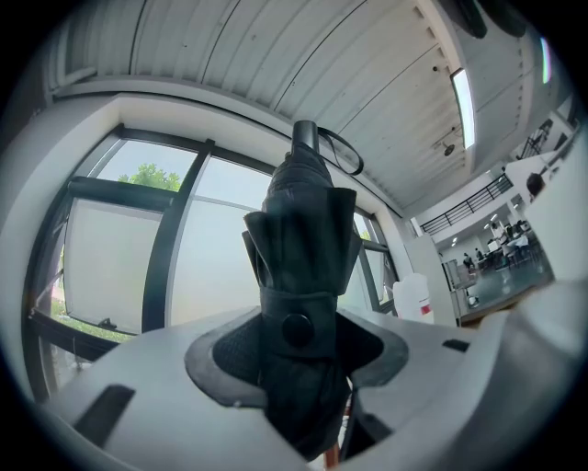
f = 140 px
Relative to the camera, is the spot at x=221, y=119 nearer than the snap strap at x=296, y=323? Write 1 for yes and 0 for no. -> 0
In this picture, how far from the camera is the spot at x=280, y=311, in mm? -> 77 mm.
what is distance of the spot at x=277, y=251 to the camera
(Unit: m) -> Around 0.081 m.
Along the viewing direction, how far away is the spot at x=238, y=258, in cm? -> Looks like 79.9 cm.
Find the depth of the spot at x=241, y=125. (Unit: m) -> I'd say 0.893 m.
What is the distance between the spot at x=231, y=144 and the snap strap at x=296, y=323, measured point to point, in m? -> Close to 1.397 m.
